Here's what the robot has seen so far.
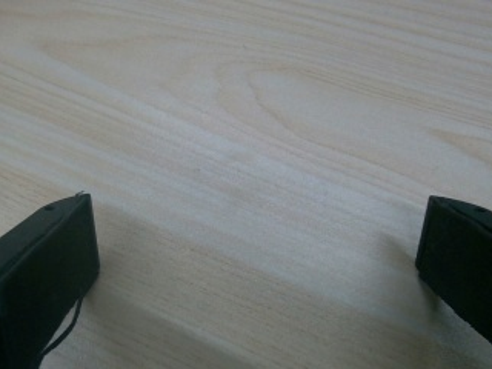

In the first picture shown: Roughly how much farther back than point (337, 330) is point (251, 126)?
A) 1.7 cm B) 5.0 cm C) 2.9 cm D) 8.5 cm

C)

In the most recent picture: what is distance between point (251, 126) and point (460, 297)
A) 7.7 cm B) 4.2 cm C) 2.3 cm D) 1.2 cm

A)

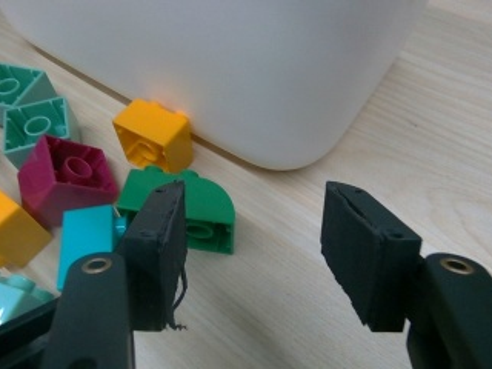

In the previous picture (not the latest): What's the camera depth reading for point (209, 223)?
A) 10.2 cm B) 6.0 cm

A)

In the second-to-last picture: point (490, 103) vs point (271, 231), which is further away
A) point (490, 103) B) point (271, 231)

A)

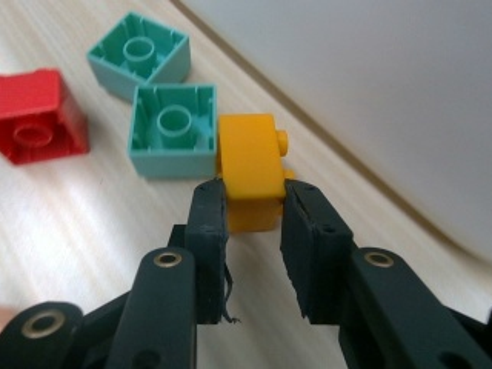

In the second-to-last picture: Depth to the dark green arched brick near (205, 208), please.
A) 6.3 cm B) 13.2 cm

B)

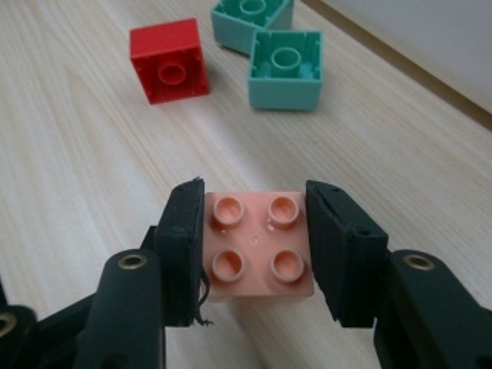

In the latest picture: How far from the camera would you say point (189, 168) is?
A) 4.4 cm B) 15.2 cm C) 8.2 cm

B)

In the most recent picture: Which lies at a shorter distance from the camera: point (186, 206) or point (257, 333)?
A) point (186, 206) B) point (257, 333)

A)

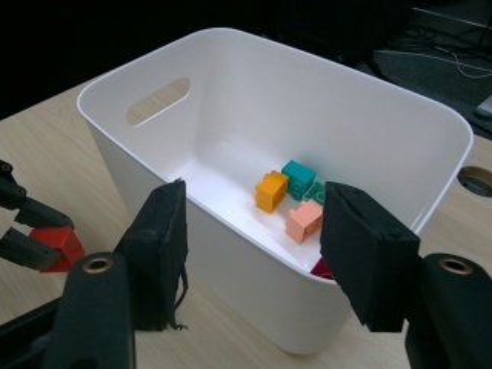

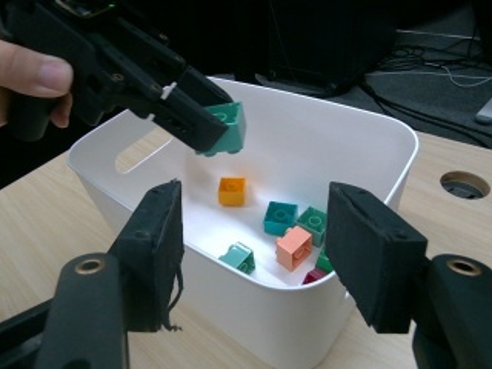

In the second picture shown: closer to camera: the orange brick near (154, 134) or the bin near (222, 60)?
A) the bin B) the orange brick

A)

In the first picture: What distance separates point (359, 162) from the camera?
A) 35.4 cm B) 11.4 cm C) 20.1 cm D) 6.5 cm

B)

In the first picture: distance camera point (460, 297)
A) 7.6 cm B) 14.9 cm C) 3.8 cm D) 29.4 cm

A)

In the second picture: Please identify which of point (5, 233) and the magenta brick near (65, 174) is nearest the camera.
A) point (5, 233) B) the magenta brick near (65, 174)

A)

